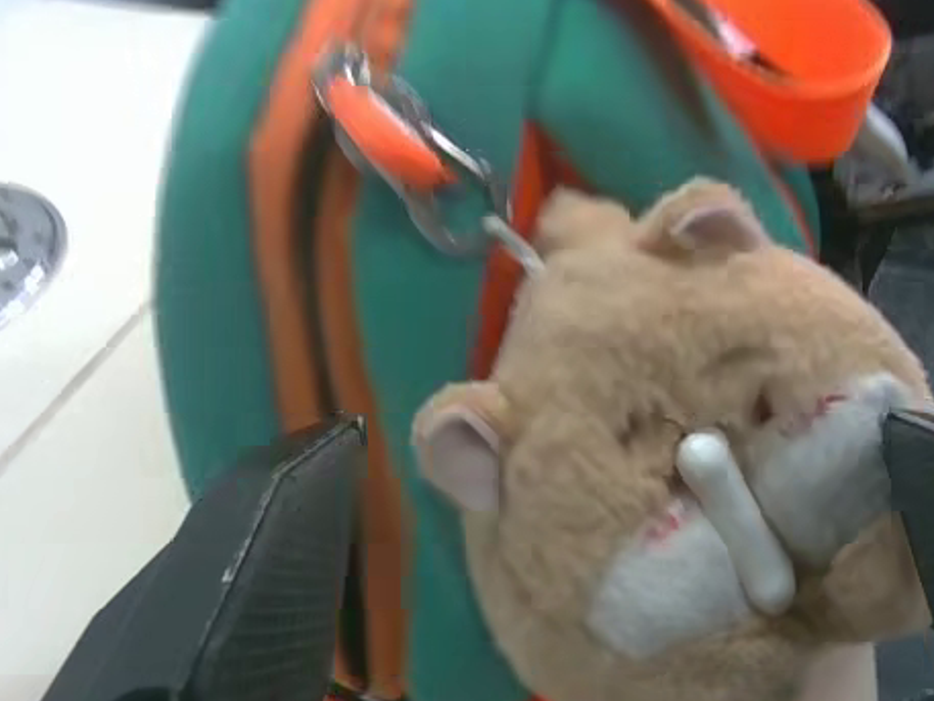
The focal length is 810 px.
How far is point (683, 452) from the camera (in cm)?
11.1
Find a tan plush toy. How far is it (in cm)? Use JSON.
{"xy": [669, 338], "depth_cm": 11.3}
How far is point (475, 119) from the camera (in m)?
0.13
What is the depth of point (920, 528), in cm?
9.4
